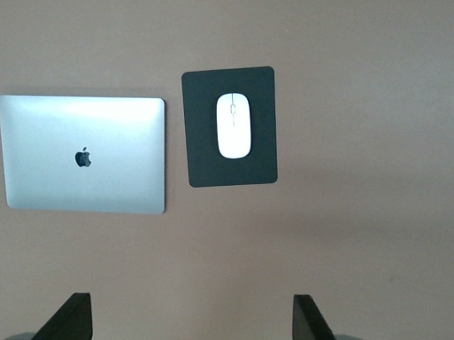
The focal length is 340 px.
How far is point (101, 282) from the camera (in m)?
0.682
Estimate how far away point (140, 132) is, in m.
0.622
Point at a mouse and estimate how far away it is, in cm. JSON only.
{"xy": [233, 107], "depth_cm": 59.7}
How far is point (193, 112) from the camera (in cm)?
61.9
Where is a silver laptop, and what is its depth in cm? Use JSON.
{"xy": [88, 154], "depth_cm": 63.3}
